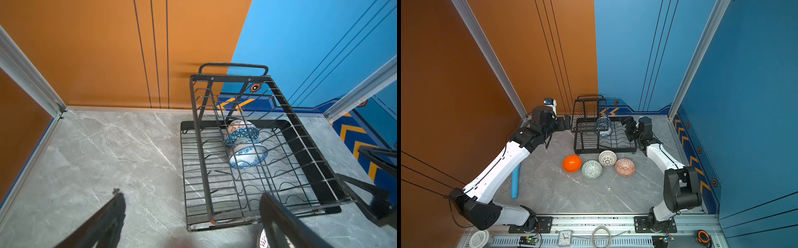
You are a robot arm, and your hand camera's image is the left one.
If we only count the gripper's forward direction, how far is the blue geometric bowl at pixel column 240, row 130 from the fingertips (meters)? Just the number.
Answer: 0.298
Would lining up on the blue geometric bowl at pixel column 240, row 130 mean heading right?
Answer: yes
